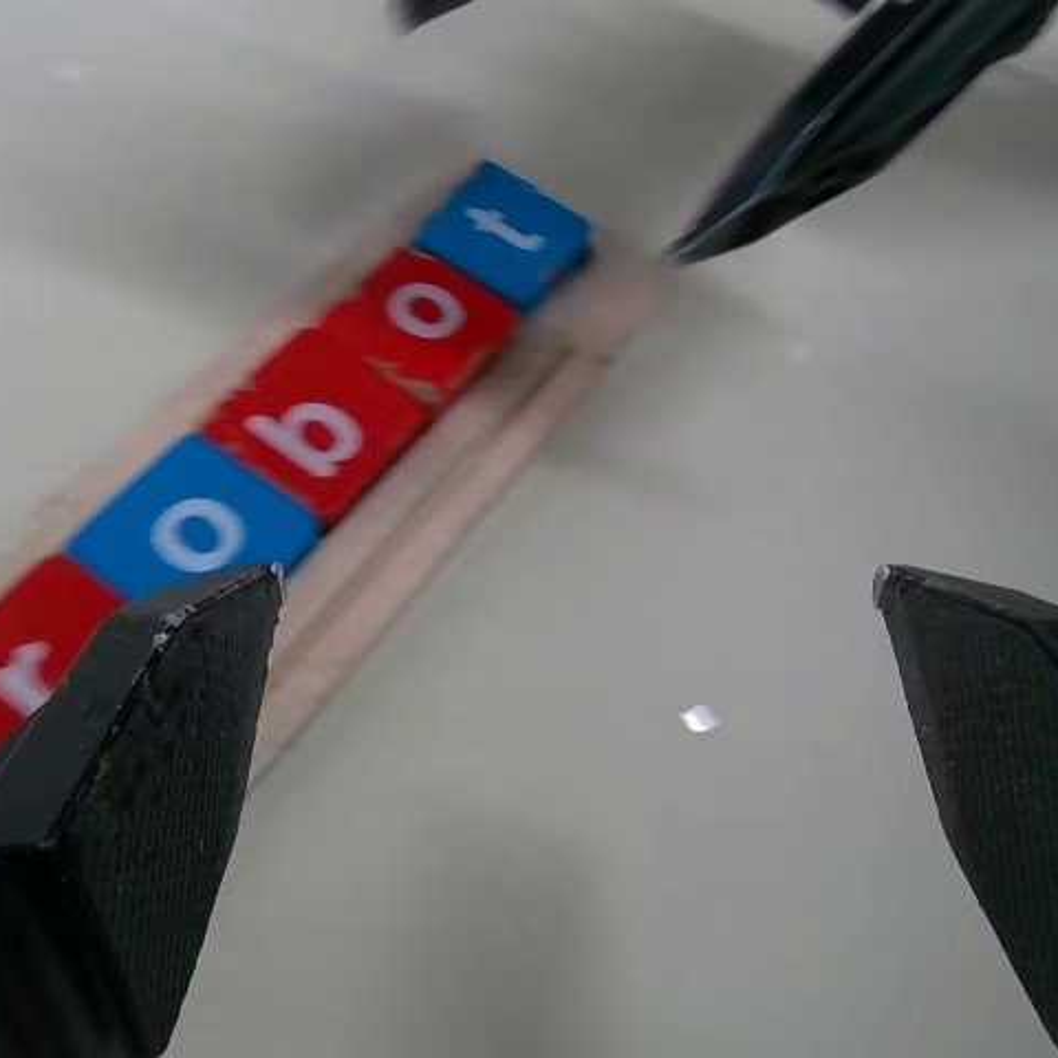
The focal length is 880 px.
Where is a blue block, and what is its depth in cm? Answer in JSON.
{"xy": [510, 236], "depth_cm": 20.1}
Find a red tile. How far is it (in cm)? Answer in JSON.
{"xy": [5, 662], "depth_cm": 14.2}
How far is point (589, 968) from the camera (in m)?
0.136
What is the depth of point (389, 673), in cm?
15.5
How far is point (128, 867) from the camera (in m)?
0.064
